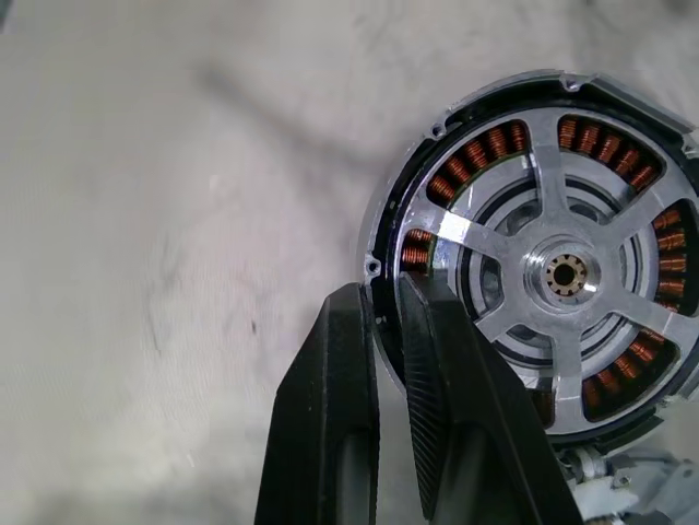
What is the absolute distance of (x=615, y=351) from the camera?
4.18 inches

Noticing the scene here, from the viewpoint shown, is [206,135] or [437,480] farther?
[206,135]

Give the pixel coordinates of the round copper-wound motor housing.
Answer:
(524, 263)

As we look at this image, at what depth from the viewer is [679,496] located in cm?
11.0

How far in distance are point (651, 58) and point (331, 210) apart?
0.125 metres

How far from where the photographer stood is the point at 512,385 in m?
0.065

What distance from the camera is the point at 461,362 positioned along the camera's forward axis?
0.219 ft

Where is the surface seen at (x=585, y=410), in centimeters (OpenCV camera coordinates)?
(6.2, 3.7, 10.7)

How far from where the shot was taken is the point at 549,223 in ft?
0.326

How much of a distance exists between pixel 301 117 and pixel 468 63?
57 mm

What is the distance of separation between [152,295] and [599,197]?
12.5 centimetres

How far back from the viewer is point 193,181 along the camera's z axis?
126 mm

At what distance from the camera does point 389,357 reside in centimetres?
10.7

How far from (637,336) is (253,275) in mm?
105

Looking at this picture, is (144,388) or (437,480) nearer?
(437,480)

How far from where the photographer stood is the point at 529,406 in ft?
0.208

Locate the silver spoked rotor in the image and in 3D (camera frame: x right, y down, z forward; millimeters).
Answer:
(568, 273), at (53, 3, 100)

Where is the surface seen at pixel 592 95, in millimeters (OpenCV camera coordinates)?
(61, -40, 102)
